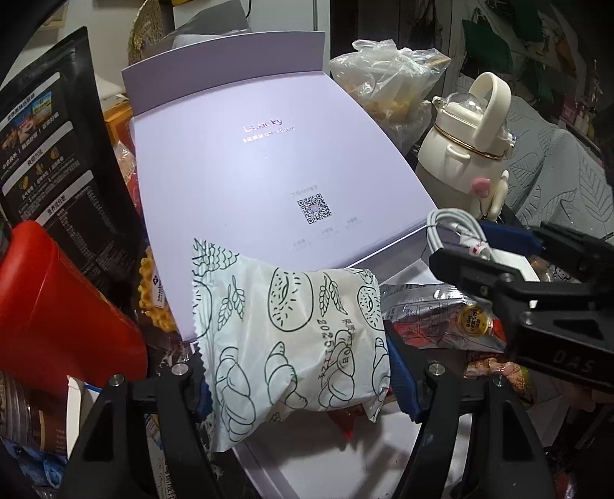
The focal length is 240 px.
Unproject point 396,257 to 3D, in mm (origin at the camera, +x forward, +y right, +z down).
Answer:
(184, 74, -2)

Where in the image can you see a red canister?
(53, 306)

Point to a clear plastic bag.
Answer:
(387, 76)

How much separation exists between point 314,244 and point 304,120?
11.7 centimetres

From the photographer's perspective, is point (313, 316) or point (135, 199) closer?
point (313, 316)

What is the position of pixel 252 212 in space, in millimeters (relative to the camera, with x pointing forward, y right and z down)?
(149, -35, -31)

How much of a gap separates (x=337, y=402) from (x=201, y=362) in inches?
2.16

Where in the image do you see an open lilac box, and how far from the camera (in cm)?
(337, 457), 11.9 cm

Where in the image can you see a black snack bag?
[49,153]

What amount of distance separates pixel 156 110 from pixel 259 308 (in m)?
0.22

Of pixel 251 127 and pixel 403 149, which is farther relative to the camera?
pixel 403 149

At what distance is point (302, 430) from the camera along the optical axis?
0.435 ft

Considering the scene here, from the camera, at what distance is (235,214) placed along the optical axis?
0.15 meters

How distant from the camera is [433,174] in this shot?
19.4 cm

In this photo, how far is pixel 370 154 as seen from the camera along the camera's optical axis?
18.5 cm

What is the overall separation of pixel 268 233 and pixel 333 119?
0.13 meters

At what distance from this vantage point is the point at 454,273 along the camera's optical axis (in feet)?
0.34

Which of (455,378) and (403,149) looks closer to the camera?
(455,378)

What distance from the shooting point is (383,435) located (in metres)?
0.13

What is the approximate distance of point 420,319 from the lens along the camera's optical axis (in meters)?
0.14

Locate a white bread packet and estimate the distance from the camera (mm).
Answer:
(284, 330), 79 mm

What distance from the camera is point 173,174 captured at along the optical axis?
145 millimetres
